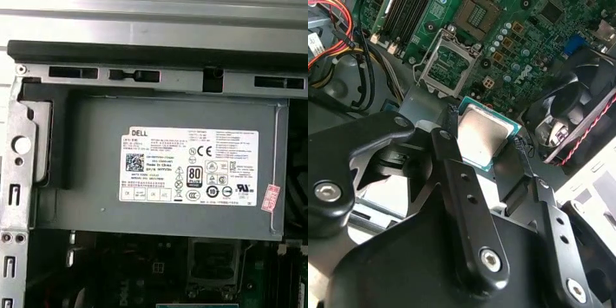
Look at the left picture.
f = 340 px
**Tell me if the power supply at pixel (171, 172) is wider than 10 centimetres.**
nope

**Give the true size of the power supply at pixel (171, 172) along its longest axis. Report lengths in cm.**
I'd guess 12.3 centimetres.

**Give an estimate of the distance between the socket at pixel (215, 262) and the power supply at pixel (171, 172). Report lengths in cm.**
approx 15.3 centimetres

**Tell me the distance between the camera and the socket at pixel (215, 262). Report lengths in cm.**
Estimated at 32.2 centimetres.

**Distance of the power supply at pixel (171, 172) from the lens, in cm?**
I'd say 19.5 centimetres.

